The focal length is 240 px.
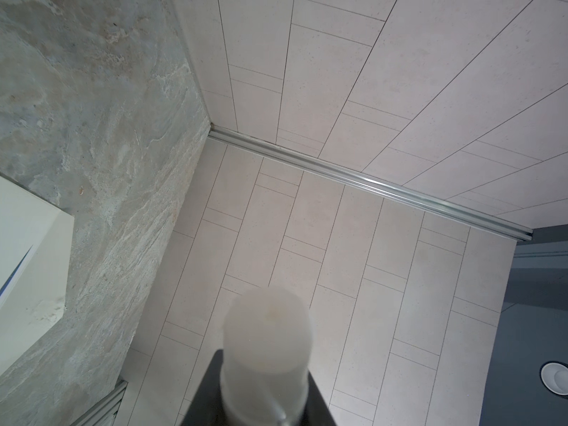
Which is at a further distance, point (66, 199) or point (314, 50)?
point (314, 50)

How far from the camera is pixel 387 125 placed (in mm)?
548

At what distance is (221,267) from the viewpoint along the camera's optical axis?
0.68 m

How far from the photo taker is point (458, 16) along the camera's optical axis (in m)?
0.34

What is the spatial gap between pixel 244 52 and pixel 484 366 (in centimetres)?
96.2

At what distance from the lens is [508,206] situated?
0.70m

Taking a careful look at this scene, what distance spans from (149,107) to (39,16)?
0.19 meters

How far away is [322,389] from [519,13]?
0.76 m

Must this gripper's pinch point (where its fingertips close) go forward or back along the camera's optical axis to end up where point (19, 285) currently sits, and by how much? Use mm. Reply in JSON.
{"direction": "forward", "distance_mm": 141}

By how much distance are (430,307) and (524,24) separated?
619 mm

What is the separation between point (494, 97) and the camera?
43.1cm

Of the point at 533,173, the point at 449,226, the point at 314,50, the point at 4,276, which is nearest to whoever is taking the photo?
the point at 4,276

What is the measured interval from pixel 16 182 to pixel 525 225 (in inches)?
42.75

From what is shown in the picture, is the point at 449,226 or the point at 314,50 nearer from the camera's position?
the point at 314,50

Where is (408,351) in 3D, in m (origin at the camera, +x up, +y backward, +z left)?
(-0.364, -0.698, -0.341)

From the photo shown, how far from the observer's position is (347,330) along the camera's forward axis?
27.09 inches

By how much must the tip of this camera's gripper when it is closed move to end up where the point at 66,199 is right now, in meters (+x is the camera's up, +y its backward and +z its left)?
(0.073, -0.180, 0.264)

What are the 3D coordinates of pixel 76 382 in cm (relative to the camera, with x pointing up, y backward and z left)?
(-29.1, -37.3, 38.3)

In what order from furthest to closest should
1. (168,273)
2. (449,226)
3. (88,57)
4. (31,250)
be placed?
(449,226), (168,273), (88,57), (31,250)

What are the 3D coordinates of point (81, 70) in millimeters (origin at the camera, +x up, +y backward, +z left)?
(153, -252, 232)

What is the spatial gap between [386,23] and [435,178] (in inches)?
16.65

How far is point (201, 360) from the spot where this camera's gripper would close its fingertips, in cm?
66.7

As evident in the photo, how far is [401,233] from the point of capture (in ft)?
2.49

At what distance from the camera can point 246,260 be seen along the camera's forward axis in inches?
27.21

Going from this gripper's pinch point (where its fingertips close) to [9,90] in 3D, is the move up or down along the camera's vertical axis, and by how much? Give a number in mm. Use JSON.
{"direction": "up", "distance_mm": 160}

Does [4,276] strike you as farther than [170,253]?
No

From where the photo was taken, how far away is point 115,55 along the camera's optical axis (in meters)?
0.29
